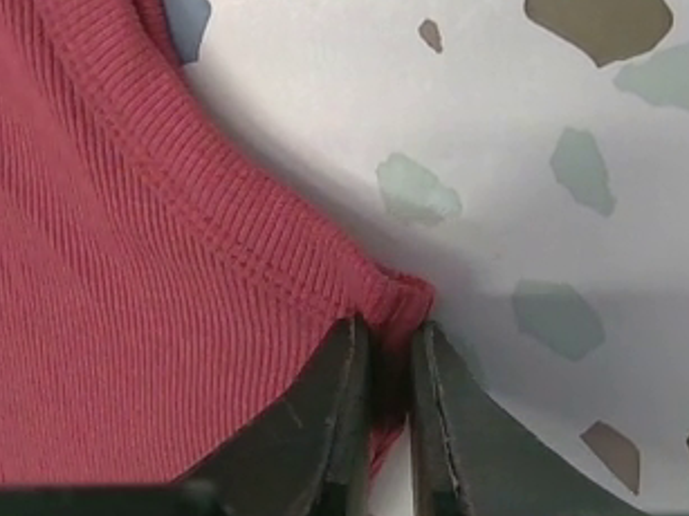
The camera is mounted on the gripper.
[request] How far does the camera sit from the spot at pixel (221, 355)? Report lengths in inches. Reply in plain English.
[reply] From the lens, the spot at pixel (221, 355) is about 6.6in away.
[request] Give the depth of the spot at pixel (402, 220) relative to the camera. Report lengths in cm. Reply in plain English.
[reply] The camera sees the spot at pixel (402, 220) at a depth of 14.6cm.
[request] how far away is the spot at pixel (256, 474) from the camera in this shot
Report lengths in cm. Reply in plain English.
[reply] Seen from the camera, the spot at pixel (256, 474) lies at a depth of 8.3cm.
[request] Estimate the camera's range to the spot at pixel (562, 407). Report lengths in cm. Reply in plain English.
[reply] The distance from the camera to the spot at pixel (562, 407) is 14.5cm.
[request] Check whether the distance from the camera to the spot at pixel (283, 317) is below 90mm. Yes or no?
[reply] no
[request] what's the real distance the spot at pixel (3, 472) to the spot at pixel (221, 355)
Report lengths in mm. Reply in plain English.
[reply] A string stretched from the spot at pixel (3, 472) to the spot at pixel (221, 355) would measure 77mm.
